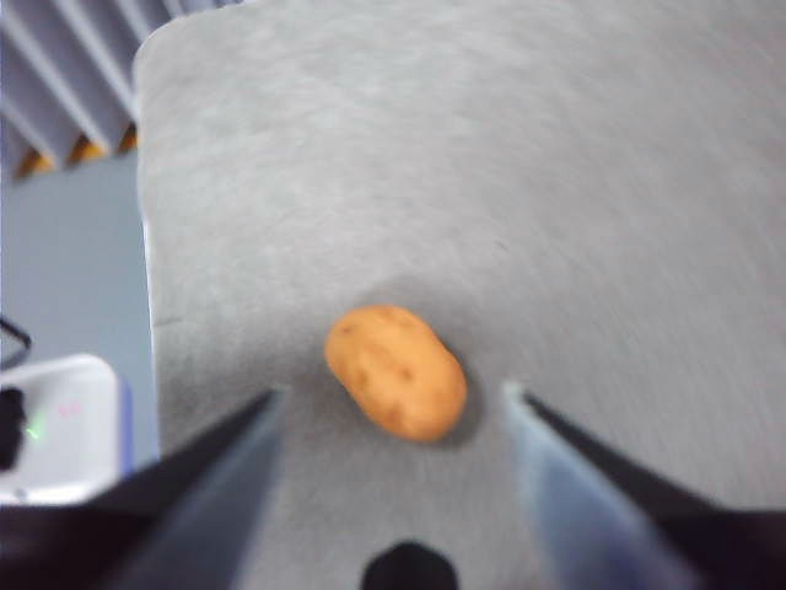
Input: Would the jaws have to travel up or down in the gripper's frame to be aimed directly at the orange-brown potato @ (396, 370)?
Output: Move down.
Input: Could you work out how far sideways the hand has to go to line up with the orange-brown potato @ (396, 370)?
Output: My estimate is 3 mm left.
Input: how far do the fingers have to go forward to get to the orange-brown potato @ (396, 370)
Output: The orange-brown potato @ (396, 370) is 147 mm ahead.
